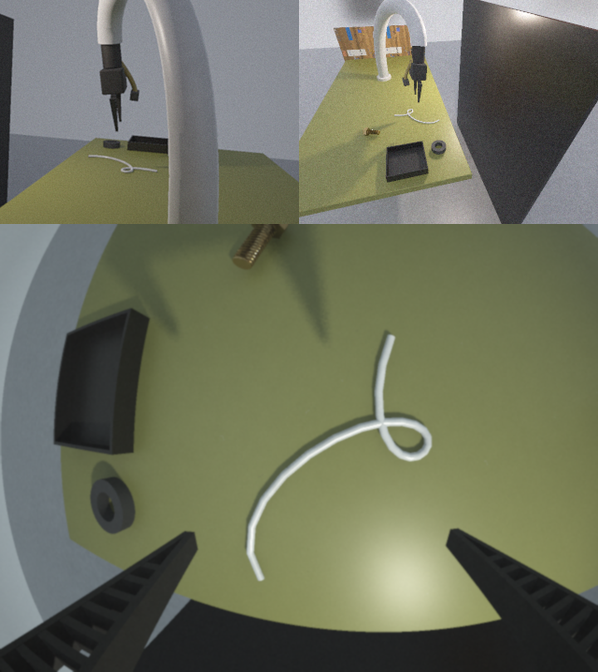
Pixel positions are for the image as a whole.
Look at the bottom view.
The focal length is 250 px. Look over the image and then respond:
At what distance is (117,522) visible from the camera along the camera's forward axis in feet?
0.648

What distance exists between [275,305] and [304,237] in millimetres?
83

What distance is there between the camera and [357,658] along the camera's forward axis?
1.474ft

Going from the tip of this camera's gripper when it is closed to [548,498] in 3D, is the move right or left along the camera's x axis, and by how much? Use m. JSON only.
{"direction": "right", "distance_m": 0.236}

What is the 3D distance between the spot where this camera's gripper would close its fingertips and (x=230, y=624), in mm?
682

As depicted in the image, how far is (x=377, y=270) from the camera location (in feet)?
0.553

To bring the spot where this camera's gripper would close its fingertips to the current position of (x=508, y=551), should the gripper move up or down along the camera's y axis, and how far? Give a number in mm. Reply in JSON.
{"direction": "down", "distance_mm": 66}

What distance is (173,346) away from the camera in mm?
198

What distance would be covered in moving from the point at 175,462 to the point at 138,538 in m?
0.106

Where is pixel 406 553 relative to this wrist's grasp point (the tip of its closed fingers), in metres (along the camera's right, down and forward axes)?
(0.078, 0.053, 0.102)

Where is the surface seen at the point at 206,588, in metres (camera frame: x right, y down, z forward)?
(-0.090, 0.138, 0.207)

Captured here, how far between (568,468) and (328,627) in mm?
294

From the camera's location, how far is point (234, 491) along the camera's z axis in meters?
0.196

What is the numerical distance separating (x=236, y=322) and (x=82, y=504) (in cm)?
29.1

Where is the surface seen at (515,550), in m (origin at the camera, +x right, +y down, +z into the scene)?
(0.209, 0.099, 0.162)

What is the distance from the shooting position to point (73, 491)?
232mm

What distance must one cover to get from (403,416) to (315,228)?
0.197 meters

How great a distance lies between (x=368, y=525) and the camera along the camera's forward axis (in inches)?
7.16

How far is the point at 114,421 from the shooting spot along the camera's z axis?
0.180 metres

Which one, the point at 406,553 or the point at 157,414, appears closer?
the point at 406,553

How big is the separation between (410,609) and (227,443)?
22.0cm

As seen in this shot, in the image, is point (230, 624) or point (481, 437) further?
point (230, 624)

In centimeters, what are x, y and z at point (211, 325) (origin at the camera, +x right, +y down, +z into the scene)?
(-7.6, -10.7, 19.1)

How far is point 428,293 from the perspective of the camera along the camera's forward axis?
16.3 cm

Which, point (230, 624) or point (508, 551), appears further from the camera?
point (230, 624)
